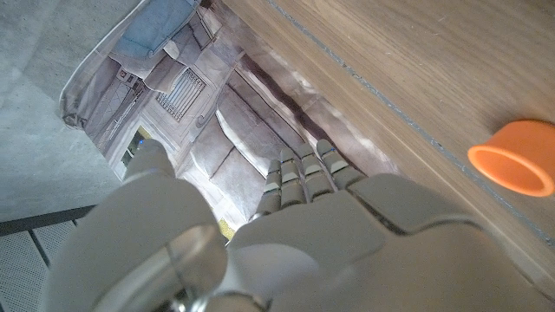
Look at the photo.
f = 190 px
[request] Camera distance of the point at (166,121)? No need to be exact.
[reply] around 80 centimetres
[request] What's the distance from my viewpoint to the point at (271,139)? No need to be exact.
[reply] around 62 centimetres
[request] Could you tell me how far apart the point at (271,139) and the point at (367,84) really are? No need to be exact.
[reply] around 33 centimetres
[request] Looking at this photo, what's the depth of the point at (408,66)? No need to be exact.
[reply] around 23 centimetres
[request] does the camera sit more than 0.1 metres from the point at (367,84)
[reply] yes
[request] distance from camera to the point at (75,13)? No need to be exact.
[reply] around 72 centimetres
